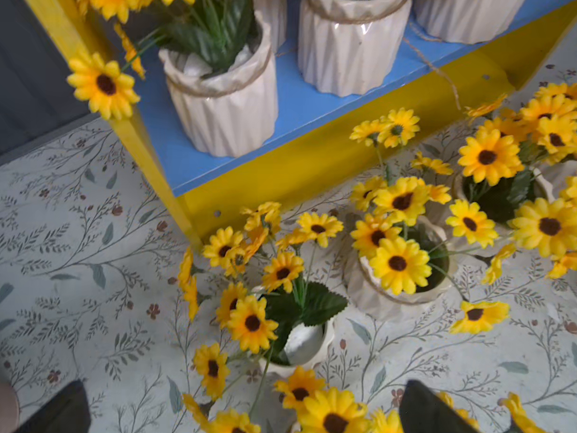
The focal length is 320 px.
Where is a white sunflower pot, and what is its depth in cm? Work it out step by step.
Pixel: (352, 32)
Edges: (300, 9), (403, 33)
Size in pixels = sqrt((403 - 300)^2 + (33 - 9)^2) = 106 px
Physical size ≈ 8.7 cm
Distance = focal length * physical size / size in pixels = 320 * 8.7 / 106 = 26.3 cm
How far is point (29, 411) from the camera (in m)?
0.352
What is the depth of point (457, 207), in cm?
25.1
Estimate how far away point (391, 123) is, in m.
0.290
